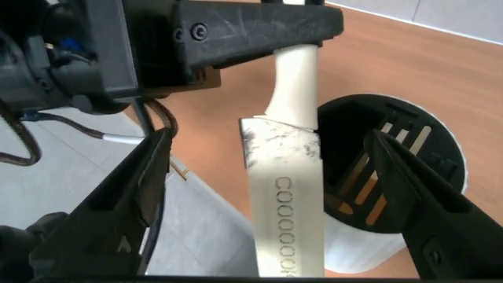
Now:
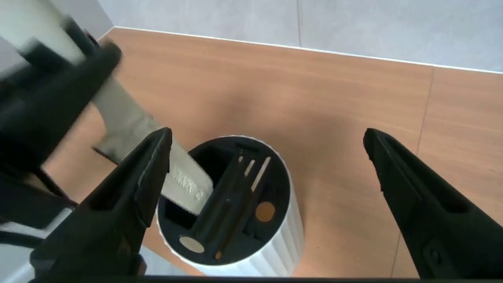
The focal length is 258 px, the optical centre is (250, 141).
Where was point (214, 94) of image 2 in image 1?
hidden
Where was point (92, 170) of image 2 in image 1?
[172, 111]
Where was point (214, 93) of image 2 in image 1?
hidden
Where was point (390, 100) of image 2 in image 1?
out of view
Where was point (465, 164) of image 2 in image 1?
out of view
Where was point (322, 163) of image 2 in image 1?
hidden
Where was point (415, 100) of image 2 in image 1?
out of view
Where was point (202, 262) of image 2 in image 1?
[349, 224]
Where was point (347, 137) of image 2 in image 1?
[462, 130]
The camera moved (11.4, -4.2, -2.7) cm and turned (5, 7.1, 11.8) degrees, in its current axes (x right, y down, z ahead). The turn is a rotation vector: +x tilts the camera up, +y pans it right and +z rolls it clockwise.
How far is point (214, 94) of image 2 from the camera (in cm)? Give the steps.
Same point in image 1: hidden, so can't triangulate
Depth: about 71.1 cm
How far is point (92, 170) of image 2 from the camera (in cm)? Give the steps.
Same point in image 1: (172, 111)
Lens distortion: small
Corrected for the turn = (172, 111) rotated by (-5, -7.1, -11.8) degrees = (134, 153)
Shift in x = 134 - 92 = 42 px
Pixels from centre = 134 - 250 = -116 px
Depth = (focal length * move right - pixels from centre * move ahead) / shift = (258 * 11.4 - (-116) * (-2.7)) / 42 = (2941.2 - 313.2) / 42 = 2628 / 42 = 62.6 cm
